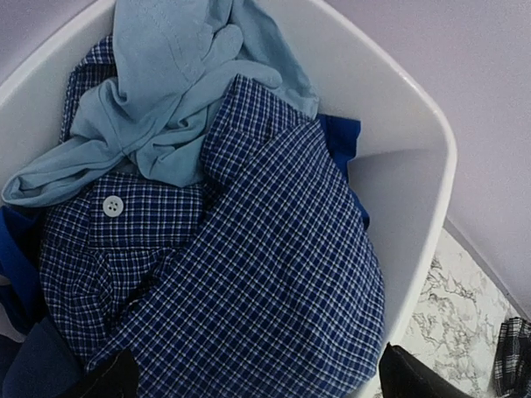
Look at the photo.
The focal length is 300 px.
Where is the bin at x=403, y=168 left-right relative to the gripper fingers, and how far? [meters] right by 0.129 meters
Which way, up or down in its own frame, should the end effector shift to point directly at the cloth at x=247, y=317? down
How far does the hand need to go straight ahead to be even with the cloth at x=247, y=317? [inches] 1.9 inches
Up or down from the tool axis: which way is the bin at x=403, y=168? up
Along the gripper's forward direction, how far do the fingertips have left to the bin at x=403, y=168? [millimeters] 171 millimeters
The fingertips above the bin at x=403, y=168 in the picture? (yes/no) no
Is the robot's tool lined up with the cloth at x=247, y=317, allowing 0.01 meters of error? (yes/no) no
